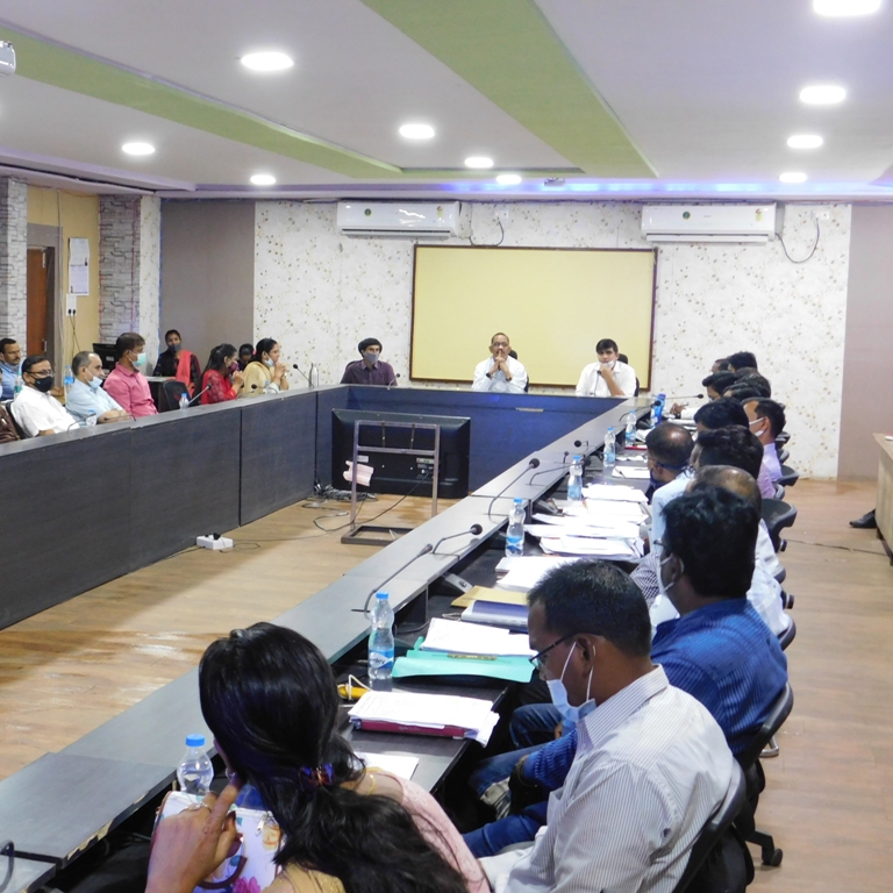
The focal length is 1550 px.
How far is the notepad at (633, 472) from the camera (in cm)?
791.8
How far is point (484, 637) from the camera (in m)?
4.010
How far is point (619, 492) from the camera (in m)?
7.012
